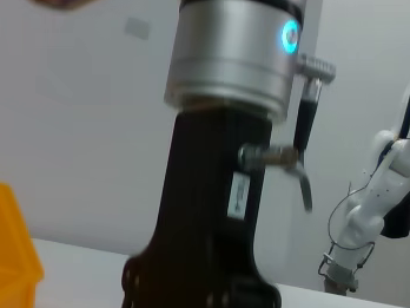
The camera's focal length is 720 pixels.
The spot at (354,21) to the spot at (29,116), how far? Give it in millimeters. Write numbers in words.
one thousand eight hundred two millimetres

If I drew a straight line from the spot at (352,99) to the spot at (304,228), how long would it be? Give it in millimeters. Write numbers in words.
four hundred sixty-nine millimetres

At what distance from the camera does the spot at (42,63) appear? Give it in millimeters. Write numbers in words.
eight hundred forty-six millimetres

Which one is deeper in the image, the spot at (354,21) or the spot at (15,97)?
the spot at (354,21)

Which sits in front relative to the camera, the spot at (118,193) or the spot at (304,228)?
the spot at (118,193)

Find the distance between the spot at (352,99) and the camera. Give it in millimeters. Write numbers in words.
two thousand four hundred ninety-one millimetres

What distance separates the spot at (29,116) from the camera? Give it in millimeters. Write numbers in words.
eight hundred fifty-three millimetres

